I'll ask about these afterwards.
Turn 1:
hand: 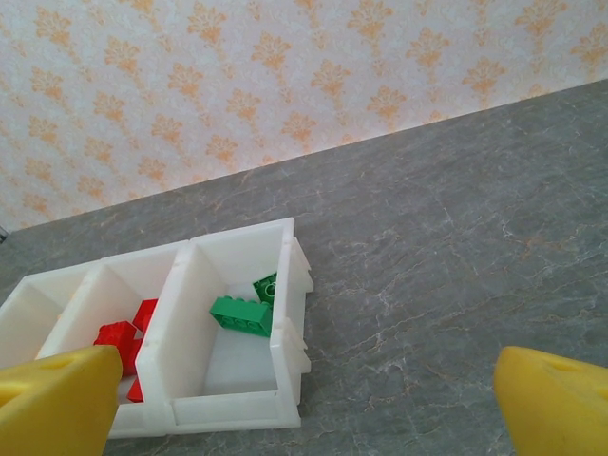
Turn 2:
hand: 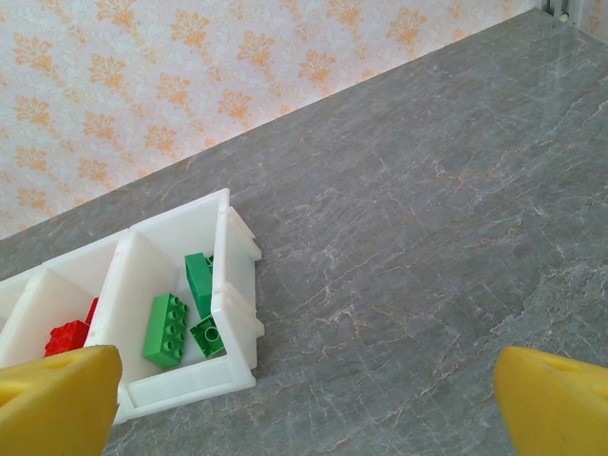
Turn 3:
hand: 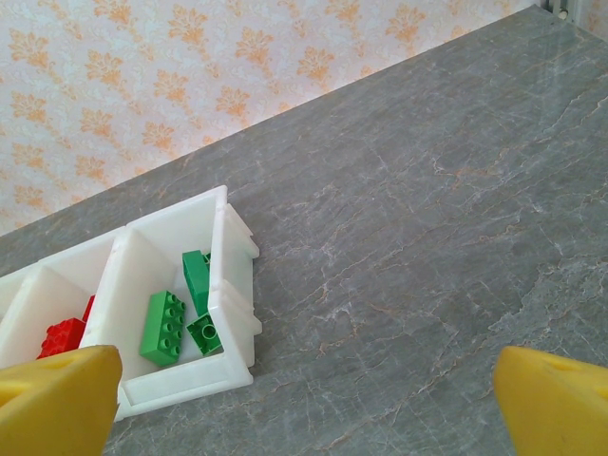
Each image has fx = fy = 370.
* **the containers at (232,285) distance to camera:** 30.1 cm
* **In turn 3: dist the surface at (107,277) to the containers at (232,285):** 13.2 cm
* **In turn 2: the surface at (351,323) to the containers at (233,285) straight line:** 10.4 cm
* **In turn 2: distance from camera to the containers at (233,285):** 31.2 cm
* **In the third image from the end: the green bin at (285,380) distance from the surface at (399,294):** 14.6 cm
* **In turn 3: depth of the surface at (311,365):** 29.9 cm
